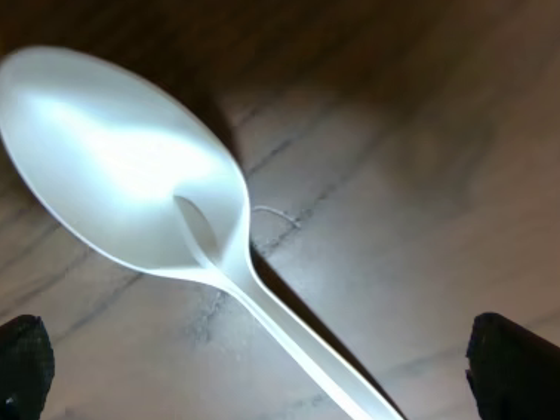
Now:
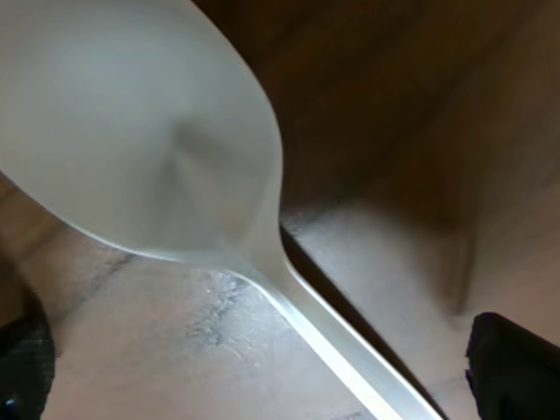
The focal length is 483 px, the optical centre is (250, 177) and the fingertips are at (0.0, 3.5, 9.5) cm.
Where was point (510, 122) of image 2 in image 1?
[417, 173]
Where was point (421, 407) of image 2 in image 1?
[370, 392]
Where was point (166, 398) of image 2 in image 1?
[167, 384]
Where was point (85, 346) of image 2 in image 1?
[104, 343]
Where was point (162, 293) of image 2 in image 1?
[164, 301]
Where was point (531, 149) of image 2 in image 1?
[435, 192]
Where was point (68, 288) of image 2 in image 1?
[94, 298]
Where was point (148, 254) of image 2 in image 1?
[154, 272]
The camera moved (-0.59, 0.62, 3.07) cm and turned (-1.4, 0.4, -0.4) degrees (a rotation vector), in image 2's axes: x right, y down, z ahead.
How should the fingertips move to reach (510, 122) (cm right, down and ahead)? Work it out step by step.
In image 1: (417, 173)
Lens distortion: small
Without the rotation = (417, 173) rotated by (1.4, -0.4, 0.4) degrees = (413, 162)
Disparity in x = 413 - 510 = -97 px
Pixels from centre = 413 - 250 = 163 px
Depth = (focal length · move right - pixels from centre · move ahead) / disparity = (483 · (-0.59) - 163 · 3.07) / (-97) = (-284.97 - 500.41) / (-97) = -785.38 / (-97) = 8.1 cm
Right of the camera = (x - centre x) · depth / focal length = (510 - 250) · 8.1 / 483 = 4.4 cm
Down from the camera = (y - centre y) · depth / focal length = (122 - 177) · 8.1 / 483 = -0.9 cm
From the fingertips = (right, down, depth) - fingertips = (4.4, -0.9, 8.1) - (0.0, 3.5, 9.5) = (4.4, -4.4, -1.4) cm
Is that point where the fingertips would close? no
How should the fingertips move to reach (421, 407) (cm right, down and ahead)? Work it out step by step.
In image 1: (370, 392)
Lens distortion: small
Without the rotation = (370, 392) rotated by (1.4, -0.4, 0.4) degrees = (364, 378)
Disparity in x = 364 - 421 = -57 px
Pixels from centre = 364 - 250 = 114 px
Depth = (focal length · move right - pixels from centre · move ahead) / disparity = (483 · (-0.59) - 114 · 3.07) / (-57) = (-284.97 - 349.98) / (-57) = -634.95 / (-57) = 11.1 cm
Right of the camera = (x - centre x) · depth / focal length = (421 - 250) · 11.1 / 483 = 3.9 cm
Down from the camera = (y - centre y) · depth / focal length = (407 - 177) · 11.1 / 483 = 5.3 cm
From the fingertips = (right, down, depth) - fingertips = (3.9, 5.3, 11.1) - (0.0, 3.5, 9.5) = (3.9, 1.8, 1.6) cm
Is that point where the fingertips would close? no
